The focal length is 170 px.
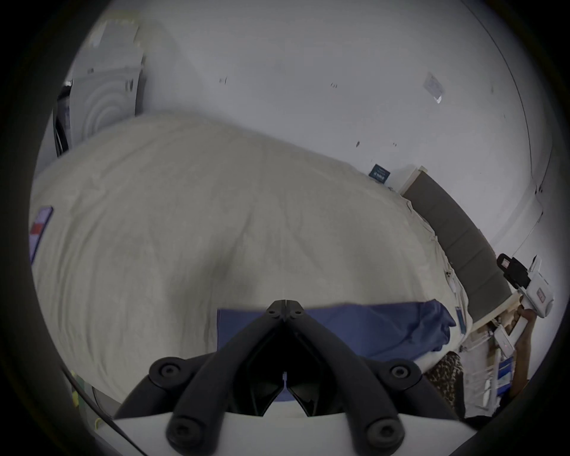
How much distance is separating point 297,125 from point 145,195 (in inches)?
37.47

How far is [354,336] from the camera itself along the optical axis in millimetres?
257

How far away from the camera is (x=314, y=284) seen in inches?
12.37

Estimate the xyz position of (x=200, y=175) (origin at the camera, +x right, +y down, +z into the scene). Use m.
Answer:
(-0.226, -0.141, 0.397)

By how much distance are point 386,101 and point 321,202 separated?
0.966 m

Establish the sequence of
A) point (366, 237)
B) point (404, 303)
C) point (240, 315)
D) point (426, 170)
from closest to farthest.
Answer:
point (240, 315), point (404, 303), point (366, 237), point (426, 170)

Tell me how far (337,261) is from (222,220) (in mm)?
275

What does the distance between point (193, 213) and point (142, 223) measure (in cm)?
10.8

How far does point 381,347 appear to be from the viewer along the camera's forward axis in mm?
253

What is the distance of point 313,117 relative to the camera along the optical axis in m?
0.899

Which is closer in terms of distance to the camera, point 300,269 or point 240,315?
point 240,315

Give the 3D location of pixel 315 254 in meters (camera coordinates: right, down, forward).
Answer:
(0.067, 0.059, 0.369)

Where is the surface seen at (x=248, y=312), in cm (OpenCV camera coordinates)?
(-5.6, 12.8, 23.1)

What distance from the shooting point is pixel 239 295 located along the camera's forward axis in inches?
9.63

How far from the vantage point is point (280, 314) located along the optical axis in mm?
89

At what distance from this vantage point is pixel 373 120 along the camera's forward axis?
878 mm

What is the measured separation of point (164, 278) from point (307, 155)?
86.4cm

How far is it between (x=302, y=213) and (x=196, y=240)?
0.909ft

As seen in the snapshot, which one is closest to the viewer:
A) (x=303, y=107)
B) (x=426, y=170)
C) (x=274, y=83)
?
(x=274, y=83)

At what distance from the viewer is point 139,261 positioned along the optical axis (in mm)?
203

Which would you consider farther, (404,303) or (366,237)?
(366,237)

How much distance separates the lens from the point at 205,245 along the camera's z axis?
278 mm

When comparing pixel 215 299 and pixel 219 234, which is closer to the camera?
pixel 215 299
